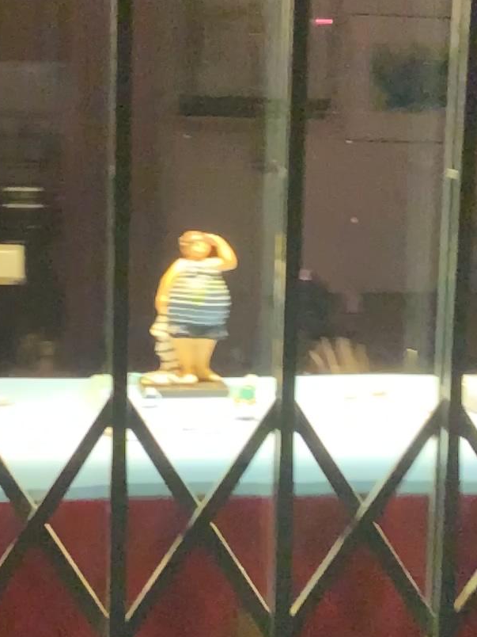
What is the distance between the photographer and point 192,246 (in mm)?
1499

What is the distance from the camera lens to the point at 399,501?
127 cm

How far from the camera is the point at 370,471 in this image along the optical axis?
118 cm

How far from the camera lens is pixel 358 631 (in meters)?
1.23

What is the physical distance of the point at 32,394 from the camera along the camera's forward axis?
1.31 m

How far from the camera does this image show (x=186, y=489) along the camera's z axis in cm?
117

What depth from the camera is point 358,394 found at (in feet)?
4.39
